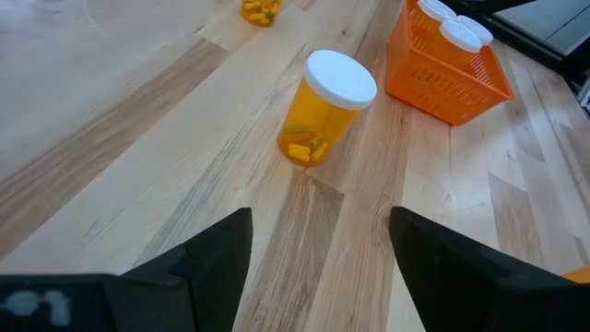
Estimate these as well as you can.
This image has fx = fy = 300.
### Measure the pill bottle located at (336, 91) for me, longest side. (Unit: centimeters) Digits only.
7.6

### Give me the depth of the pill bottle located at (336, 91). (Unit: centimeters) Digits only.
16.1

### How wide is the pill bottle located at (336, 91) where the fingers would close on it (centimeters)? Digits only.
3.9

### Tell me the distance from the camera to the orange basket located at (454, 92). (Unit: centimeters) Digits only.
28.1

